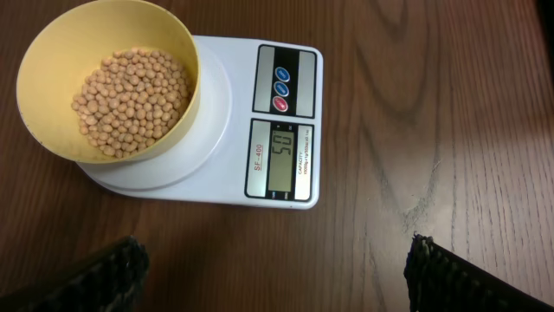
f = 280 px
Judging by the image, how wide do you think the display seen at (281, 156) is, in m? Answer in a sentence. The breadth of the display seen at (281, 156) is about 0.019 m.
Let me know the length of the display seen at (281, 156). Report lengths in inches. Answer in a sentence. The longest measurement of the display seen at (281, 156) is around 2.0 in.
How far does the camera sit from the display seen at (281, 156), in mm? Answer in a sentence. The camera sees the display seen at (281, 156) at a depth of 240 mm.
